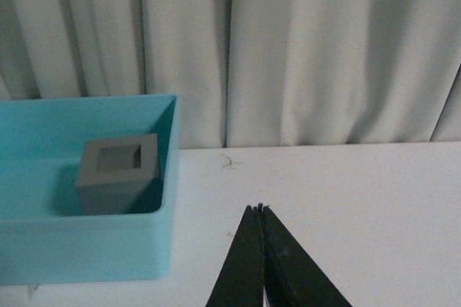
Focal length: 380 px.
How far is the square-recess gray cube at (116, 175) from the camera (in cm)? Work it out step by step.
Real size ~ 8.8 cm
Edge pixels: (77, 179), (158, 171)
Size in pixels = sqrt((158 - 77)**2 + (179 - 171)**2) = 81 px
Distance = focal length * real size / size in pixels = 380 * 8.8 / 81 = 41.3 cm
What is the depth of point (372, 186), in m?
0.510
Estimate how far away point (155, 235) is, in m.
0.354
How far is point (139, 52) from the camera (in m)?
0.511
